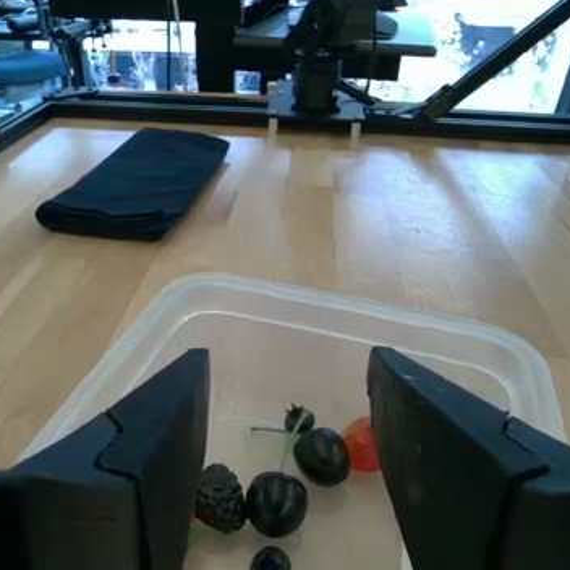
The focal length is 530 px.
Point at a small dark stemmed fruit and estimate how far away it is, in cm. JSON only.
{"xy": [321, 449], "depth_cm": 23.9}
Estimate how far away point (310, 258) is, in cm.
41.9
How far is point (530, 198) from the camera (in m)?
0.536
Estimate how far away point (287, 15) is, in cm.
111.5
